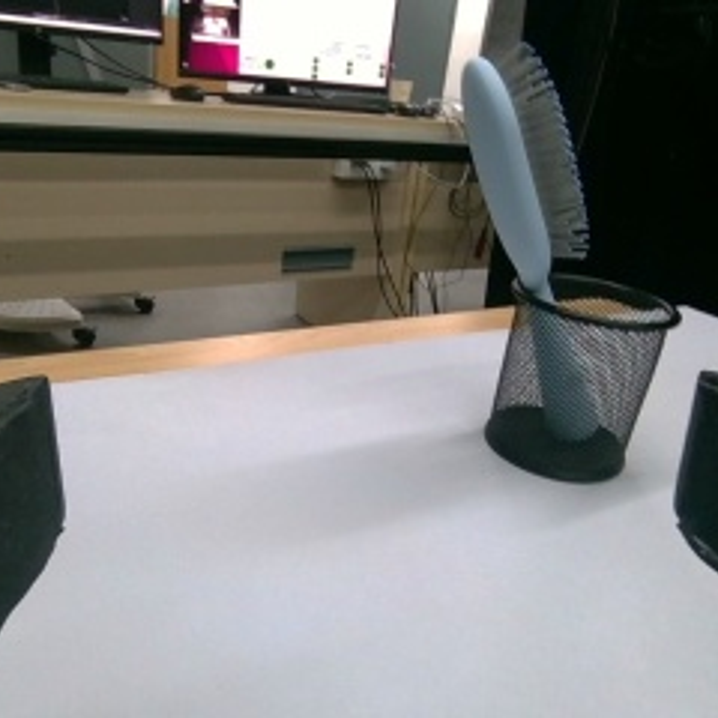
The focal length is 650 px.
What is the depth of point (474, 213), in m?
1.849
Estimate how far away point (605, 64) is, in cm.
142.2
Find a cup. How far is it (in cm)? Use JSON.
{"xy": [587, 339], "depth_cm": 33.5}
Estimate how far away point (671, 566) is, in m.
0.306
